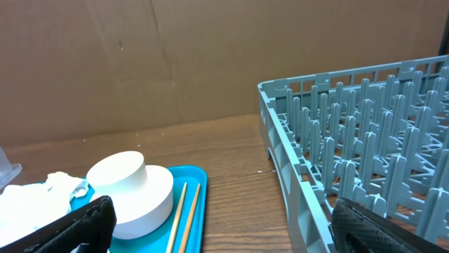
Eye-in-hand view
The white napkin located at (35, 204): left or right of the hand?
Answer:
Looks like left.
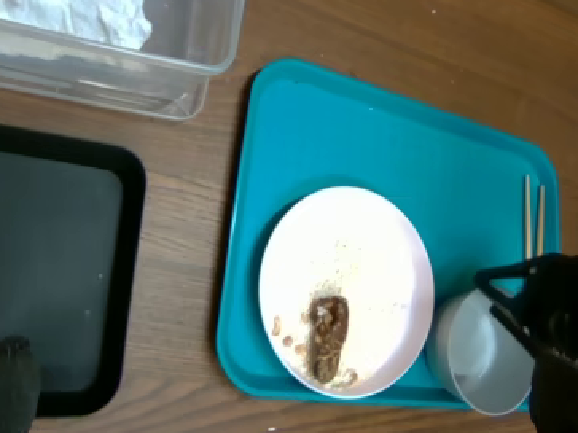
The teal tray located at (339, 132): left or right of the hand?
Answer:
Looks like right.
